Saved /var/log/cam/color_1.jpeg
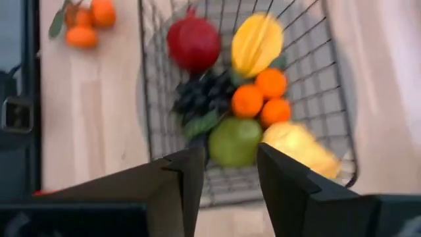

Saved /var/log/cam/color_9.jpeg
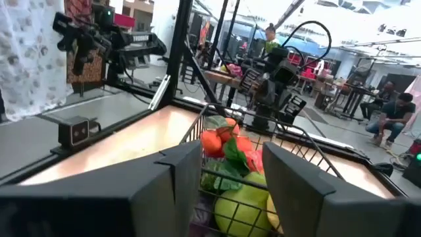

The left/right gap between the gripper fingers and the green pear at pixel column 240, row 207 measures three centimetres right.
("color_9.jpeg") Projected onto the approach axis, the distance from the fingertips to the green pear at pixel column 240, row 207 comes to twelve centimetres.
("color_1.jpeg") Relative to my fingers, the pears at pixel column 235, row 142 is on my right.
